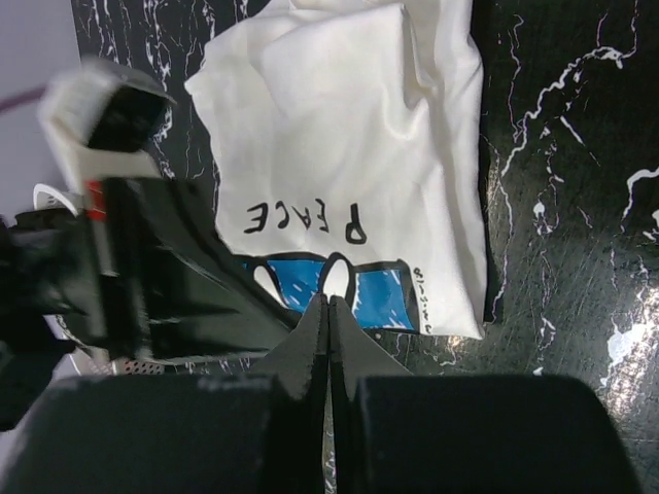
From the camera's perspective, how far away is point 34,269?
0.21 meters

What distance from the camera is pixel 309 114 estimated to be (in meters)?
0.26

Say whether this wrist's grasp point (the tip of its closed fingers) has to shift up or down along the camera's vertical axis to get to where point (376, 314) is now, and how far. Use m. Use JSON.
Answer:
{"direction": "down", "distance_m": 0.025}

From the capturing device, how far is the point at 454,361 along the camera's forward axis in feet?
0.95

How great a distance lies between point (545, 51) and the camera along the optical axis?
0.682 feet

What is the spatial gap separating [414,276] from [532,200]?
3.28 inches

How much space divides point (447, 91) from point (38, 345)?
0.880 feet

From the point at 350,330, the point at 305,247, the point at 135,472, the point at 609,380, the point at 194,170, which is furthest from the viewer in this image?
the point at 194,170

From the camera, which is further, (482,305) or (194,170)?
(194,170)

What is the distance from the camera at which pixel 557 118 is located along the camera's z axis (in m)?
0.21

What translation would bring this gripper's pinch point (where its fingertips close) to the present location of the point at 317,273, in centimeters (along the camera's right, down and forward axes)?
(-1.0, -0.3, 16.1)

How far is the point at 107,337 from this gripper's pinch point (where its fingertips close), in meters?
0.12

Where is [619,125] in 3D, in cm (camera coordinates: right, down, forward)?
(14.0, -6.2, 19.5)

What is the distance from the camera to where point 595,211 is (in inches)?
8.29

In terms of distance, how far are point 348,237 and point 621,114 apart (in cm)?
16.3

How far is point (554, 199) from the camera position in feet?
0.73

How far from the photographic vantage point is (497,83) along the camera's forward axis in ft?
0.74

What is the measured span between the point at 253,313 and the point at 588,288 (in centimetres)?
18.2

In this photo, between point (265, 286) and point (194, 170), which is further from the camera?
point (194, 170)

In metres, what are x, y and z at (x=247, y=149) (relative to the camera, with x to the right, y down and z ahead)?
(-0.072, -0.085, 0.336)

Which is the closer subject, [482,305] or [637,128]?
[637,128]

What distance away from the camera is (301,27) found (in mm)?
248

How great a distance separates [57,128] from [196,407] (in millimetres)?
224

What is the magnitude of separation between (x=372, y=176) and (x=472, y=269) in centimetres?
8.5

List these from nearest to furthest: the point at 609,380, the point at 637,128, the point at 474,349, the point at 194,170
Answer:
the point at 637,128
the point at 609,380
the point at 474,349
the point at 194,170

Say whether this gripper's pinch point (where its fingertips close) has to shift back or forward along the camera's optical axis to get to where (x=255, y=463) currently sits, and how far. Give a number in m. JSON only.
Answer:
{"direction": "back", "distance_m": 0.118}

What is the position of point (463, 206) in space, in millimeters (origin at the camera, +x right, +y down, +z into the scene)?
(78, -27, 241)
